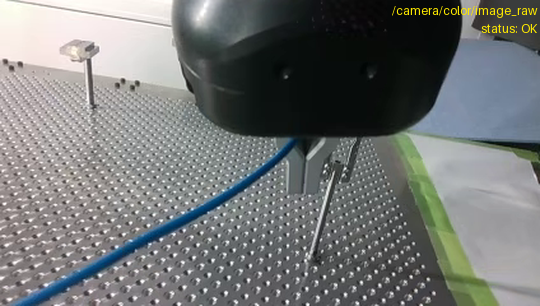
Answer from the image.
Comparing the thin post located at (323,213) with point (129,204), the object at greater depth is point (129,204).
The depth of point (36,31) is 122 centimeters.
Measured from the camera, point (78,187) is 48 centimeters away.
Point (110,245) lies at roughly 40 centimeters from the camera.
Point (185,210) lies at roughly 47 centimeters from the camera.
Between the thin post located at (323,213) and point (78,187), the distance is 30 centimeters.
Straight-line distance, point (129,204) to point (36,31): 106 centimeters.
